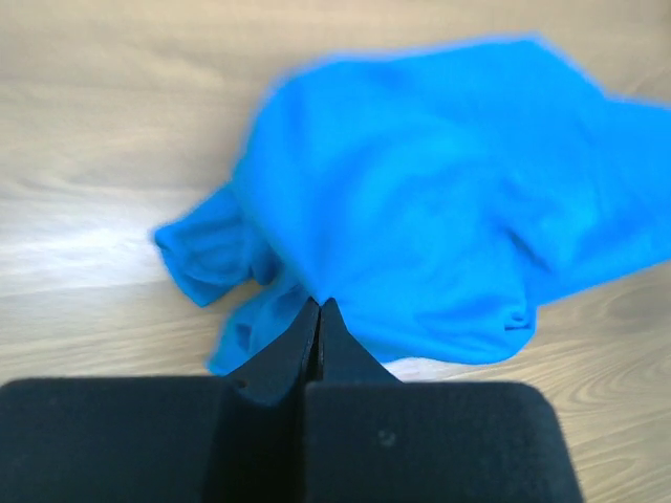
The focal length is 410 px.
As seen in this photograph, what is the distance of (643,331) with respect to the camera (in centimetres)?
39.1

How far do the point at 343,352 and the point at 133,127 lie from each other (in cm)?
22.4

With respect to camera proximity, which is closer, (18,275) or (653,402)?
(18,275)

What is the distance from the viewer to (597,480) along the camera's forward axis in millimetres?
366

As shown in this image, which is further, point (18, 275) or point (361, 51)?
point (361, 51)

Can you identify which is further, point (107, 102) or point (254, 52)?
point (254, 52)

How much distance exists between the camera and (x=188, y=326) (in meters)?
0.26

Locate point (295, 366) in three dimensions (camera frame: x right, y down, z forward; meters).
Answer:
(-0.009, 0.022, 0.084)

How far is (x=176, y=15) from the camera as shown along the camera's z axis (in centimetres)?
25.8

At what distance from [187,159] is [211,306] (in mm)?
94

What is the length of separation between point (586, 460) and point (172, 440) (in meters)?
0.44

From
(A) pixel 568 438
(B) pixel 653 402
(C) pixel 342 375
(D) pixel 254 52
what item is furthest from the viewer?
(B) pixel 653 402

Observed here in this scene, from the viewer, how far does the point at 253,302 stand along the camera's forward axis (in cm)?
25.8

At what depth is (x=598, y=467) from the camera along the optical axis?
1.201ft

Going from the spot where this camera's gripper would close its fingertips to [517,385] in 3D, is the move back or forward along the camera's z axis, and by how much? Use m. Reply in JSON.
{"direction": "back", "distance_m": 0.116}

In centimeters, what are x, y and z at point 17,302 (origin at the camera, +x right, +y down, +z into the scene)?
(-17.9, 2.5, 22.7)

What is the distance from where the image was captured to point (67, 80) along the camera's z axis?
23.7 centimetres

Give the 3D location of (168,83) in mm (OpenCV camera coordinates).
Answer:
(-107, -109, 256)

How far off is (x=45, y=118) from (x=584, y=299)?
42.8cm

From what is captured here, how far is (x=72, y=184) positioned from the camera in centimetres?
23.7

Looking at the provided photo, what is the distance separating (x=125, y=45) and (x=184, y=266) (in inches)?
5.54

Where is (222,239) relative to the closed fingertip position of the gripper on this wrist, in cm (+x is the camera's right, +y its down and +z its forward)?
(-6.3, -2.7, 9.5)

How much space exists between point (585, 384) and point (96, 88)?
0.44 meters

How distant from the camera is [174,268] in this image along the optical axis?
0.24 meters

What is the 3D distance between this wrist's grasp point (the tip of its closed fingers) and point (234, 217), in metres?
0.12

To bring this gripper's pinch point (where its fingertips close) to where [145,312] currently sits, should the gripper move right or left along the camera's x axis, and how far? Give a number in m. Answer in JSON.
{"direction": "left", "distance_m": 0.112}

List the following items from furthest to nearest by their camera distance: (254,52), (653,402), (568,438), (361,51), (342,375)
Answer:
(653,402) > (568,438) > (361,51) > (254,52) > (342,375)
